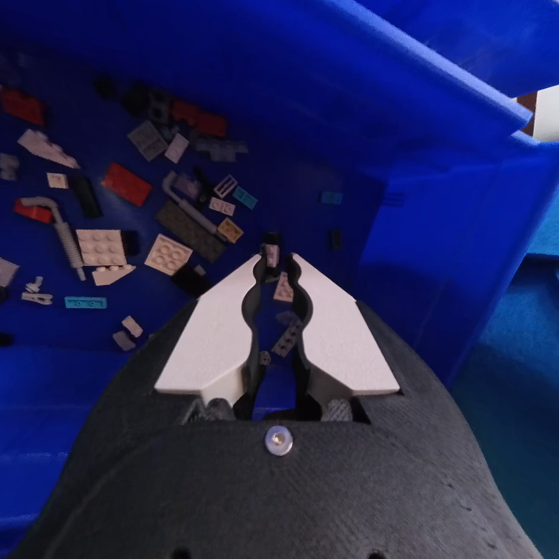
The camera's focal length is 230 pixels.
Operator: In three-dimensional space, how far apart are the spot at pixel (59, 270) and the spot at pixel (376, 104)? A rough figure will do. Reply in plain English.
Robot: My estimate is 8 inches.
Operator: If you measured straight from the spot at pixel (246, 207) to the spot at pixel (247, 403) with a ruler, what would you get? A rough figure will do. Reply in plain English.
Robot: approx 6 inches
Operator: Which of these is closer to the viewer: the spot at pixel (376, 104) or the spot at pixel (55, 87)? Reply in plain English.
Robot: The spot at pixel (376, 104) sits closer.
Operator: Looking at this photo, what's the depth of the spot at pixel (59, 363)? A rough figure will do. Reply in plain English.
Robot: The camera is 6 inches from the spot at pixel (59, 363).
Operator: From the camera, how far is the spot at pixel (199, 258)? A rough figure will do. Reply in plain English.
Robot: Depth: 7 inches.
